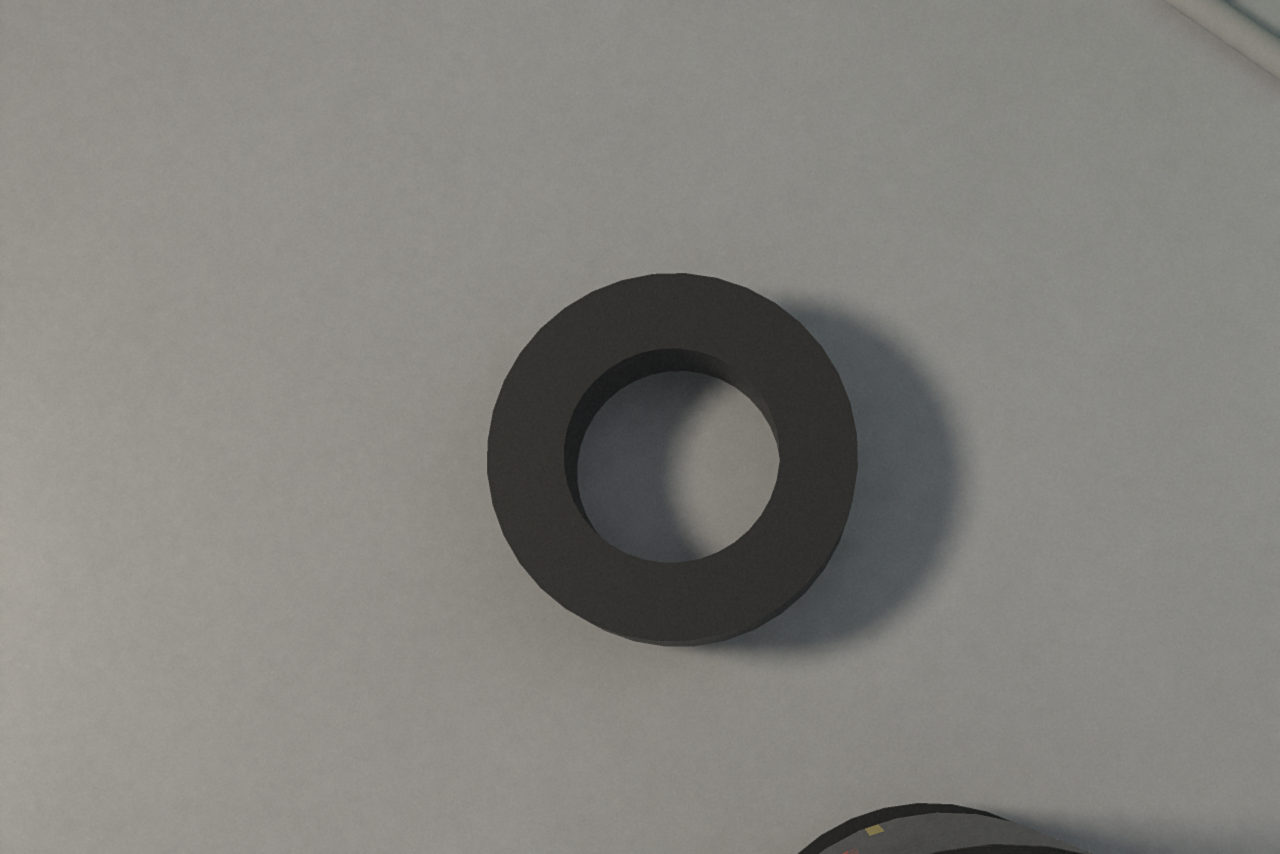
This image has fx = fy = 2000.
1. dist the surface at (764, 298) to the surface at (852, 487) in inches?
About 1.2 inches.
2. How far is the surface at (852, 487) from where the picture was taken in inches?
About 11.5 inches.
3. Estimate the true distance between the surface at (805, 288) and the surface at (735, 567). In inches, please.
About 2.0 inches.
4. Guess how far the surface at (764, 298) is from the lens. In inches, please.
About 11.7 inches.
